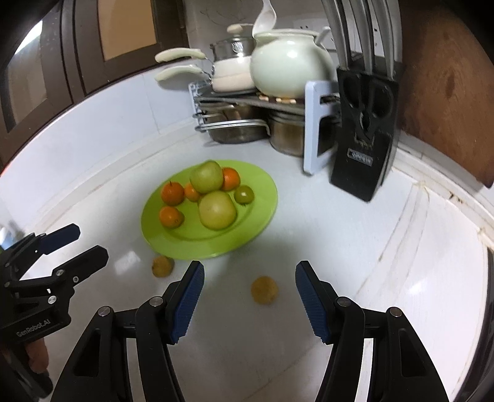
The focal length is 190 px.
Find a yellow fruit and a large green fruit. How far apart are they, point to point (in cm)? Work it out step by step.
Yellow fruit: pixel (263, 289), depth: about 17.6 cm
Large green fruit: pixel (216, 208), depth: about 23.0 cm
Gap in the image plane: about 9.6 cm
Depth gap = 23.0 - 17.6 = 5.4 cm
Distance = sqrt(gap in the image plane^2 + depth gap^2) = sqrt(9.6^2 + 5.4^2) = 11.0 cm
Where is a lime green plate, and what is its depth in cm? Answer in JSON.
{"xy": [187, 242], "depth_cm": 24.0}
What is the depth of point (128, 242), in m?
0.26
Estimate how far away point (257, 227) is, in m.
0.24
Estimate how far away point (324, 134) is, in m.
0.32
